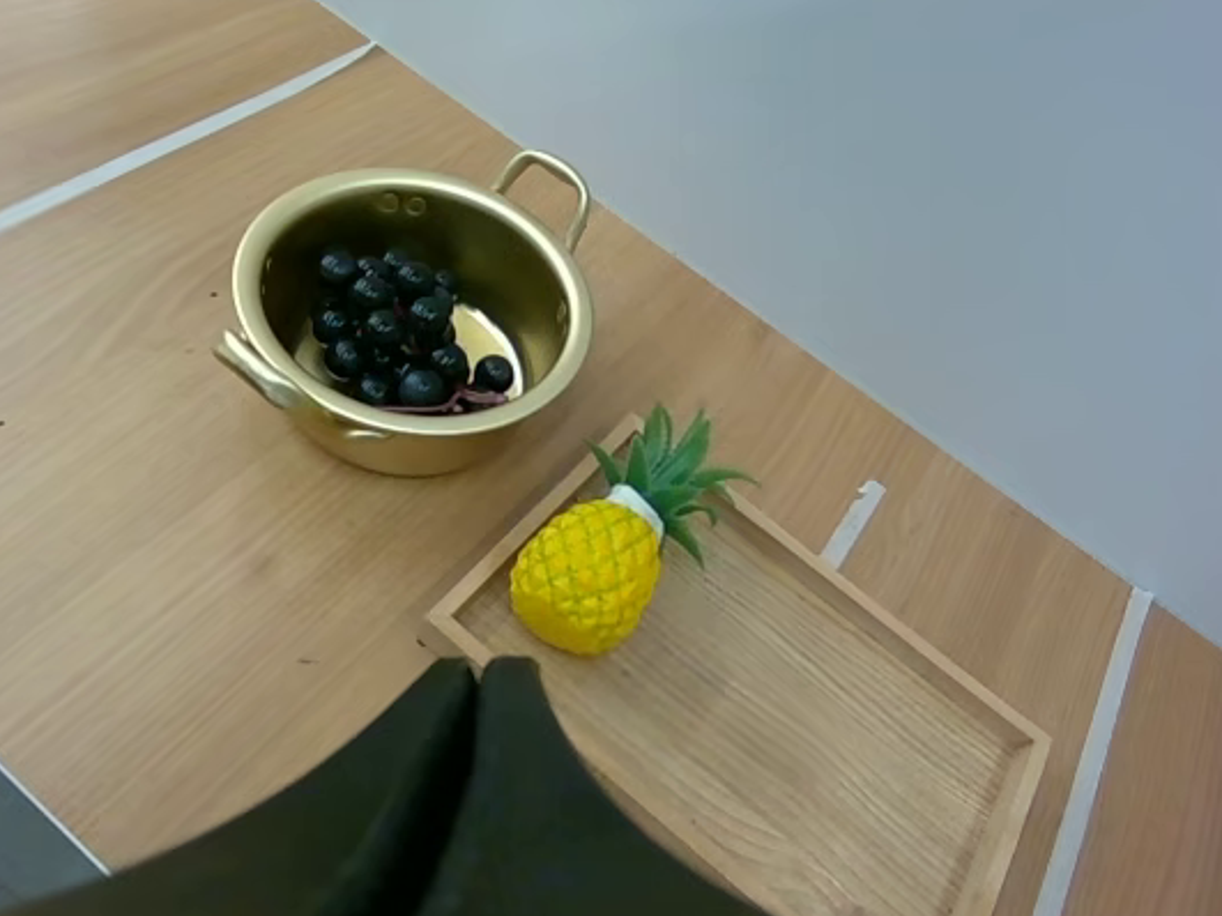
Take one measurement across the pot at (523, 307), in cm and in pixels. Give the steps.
Physical span ≈ 15.9 cm
Opposite edges: (390, 171), (426, 475)
Apparent span = sqrt((426 - 390)^2 + (475 - 171)^2) = 306 px
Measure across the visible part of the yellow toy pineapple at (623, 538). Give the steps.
Physical span ≈ 12.2 cm
Opposite edges: (554, 645), (703, 417)
Apparent span = sqrt((703 - 554)^2 + (645 - 417)^2) = 272 px
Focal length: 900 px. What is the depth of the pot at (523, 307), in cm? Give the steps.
Depth = focal length * physical span / apparent span = 900 * 15.9 / 306 = 46.8 cm
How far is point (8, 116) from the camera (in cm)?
50.4
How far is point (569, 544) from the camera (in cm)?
37.1
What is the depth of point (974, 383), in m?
0.512
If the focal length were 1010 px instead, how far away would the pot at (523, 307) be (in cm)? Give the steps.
Depth = focal length * physical span / apparent span = 1010 * 15.9 / 306 = 52.5 cm
